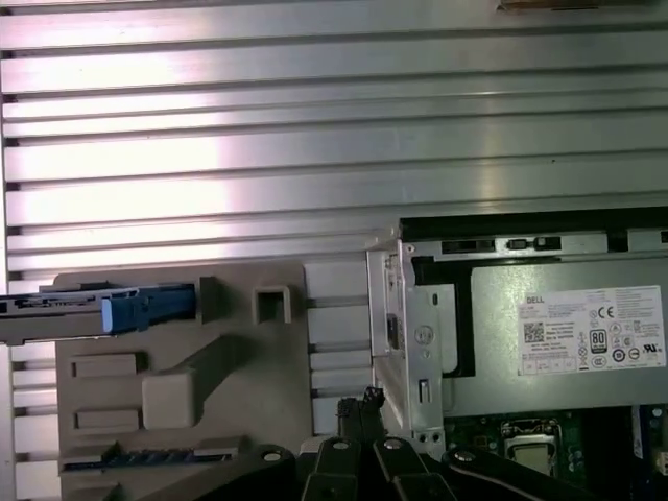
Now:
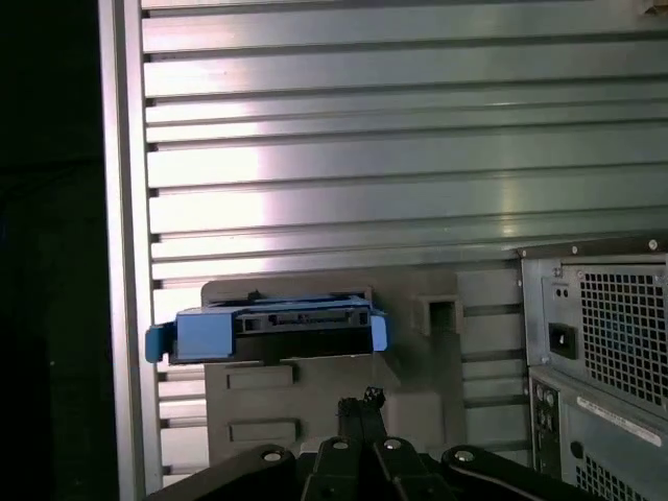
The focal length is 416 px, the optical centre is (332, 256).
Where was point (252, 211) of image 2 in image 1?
[106, 204]
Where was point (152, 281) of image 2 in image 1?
[9, 272]
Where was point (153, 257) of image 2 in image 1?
[10, 249]
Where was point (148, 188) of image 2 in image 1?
[6, 182]
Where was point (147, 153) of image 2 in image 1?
[5, 148]
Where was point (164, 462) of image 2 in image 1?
[18, 450]
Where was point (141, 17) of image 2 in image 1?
[1, 14]
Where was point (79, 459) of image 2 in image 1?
hidden
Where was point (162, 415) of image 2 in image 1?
[17, 404]
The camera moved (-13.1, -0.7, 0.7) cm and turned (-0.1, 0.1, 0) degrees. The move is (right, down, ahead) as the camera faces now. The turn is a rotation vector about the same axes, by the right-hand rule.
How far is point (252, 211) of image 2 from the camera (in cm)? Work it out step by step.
Same point in image 1: (106, 204)
Lens distortion: small
With the camera's turn undone = (106, 204) rotated by (0.1, -0.1, 0) degrees = (105, 203)
Parallax in x = 105 - 252 = -147 px
Pixels from centre = 105 - 332 = -227 px
Depth = (focal length * move right - pixels from centre * move ahead) / parallax = (416 * (-13.1) - (-227) * 0.7) / (-147) = (-5449.6 - (-158.9)) / (-147) = -5290.7 / (-147) = 36.0 cm
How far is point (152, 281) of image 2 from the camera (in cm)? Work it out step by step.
Same point in image 1: (9, 272)
Lens distortion: small
With the camera's turn undone = (9, 272) rotated by (0.1, -0.1, 0) degrees = (8, 271)
Parallax in x = 8 - 152 = -144 px
Pixels from centre = 8 - 332 = -324 px
Depth = (focal length * move right - pixels from centre * move ahead) / parallax = (416 * (-13.1) - (-324) * 0.7) / (-144) = (-5449.6 - (-226.8)) / (-144) = -5222.8 / (-144) = 36.3 cm
